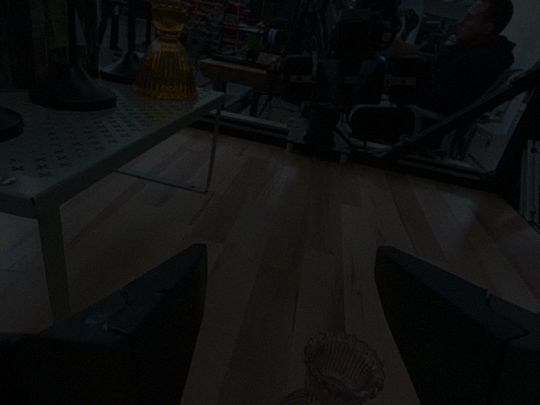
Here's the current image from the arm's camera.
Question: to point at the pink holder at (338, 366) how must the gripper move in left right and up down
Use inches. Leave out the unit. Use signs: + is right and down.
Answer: [1.1, 3.4]

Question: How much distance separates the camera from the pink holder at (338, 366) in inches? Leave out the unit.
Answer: 7.3

